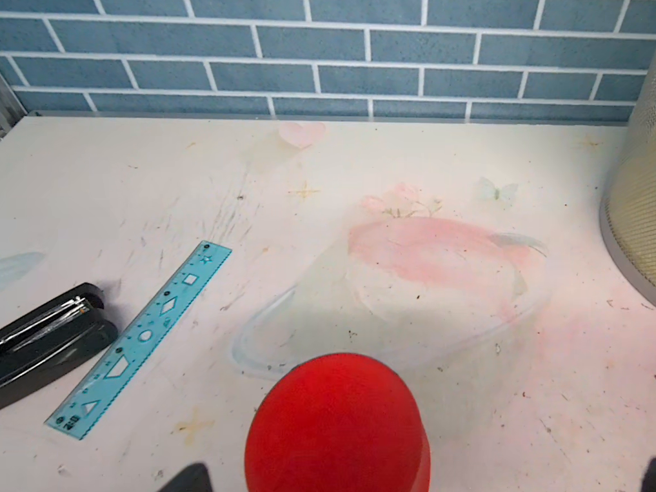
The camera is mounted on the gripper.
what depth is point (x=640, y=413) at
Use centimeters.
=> 26.8 cm
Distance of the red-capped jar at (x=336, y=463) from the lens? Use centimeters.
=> 15.8 cm
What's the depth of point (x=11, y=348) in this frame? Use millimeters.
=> 347 mm
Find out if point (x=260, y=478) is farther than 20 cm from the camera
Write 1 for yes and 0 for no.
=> 0
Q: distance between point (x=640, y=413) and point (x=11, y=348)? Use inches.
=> 16.9 in
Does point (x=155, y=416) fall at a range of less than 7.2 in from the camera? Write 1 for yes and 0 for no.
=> 0
